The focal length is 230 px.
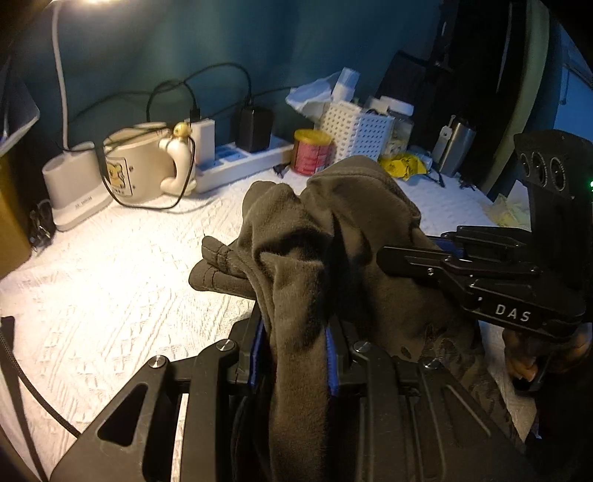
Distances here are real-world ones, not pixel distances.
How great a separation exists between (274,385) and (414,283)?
107 millimetres

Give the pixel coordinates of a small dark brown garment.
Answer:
(333, 237)

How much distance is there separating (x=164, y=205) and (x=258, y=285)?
0.701 feet

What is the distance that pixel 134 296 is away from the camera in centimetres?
15.7

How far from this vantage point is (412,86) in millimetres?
470

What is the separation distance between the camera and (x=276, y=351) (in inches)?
3.37

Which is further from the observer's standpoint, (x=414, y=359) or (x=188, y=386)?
(x=414, y=359)

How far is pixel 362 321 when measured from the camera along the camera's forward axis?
12.9cm

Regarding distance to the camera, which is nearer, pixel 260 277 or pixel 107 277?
pixel 260 277

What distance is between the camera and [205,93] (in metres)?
0.241

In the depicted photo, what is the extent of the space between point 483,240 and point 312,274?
0.453ft

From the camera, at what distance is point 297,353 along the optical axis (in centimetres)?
8.1

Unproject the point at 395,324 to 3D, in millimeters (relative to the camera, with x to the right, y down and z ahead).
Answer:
(64, 50, 129)

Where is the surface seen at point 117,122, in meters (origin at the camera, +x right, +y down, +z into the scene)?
(-0.254, -0.176, 0.216)

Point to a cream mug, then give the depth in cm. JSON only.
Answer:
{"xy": [145, 163], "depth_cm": 21.2}

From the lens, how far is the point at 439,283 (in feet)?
0.363

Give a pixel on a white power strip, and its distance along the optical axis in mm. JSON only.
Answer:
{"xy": [244, 163], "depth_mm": 298}

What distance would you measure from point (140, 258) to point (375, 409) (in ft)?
0.724

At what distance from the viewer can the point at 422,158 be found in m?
0.448

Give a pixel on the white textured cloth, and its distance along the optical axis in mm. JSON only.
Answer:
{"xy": [111, 289], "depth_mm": 153}

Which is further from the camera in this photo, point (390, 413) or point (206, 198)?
point (206, 198)
